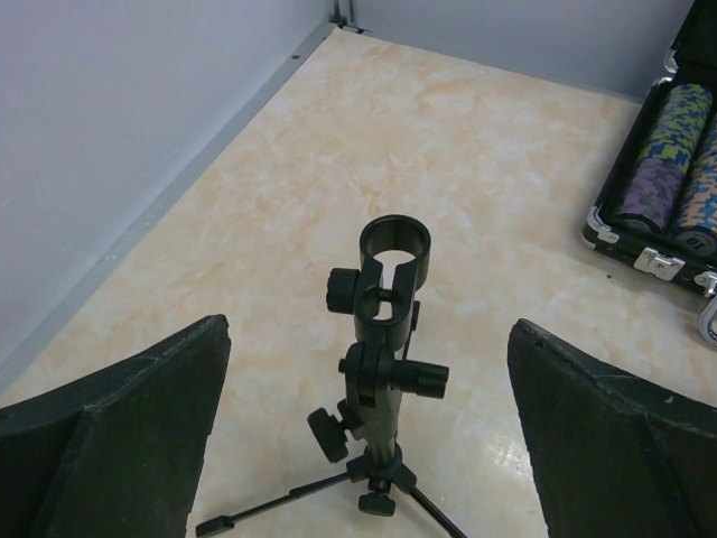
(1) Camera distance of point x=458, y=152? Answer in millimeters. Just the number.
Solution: 473
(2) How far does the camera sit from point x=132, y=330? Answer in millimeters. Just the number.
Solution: 393
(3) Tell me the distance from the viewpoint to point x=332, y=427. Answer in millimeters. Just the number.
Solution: 192
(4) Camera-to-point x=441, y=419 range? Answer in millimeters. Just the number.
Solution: 336
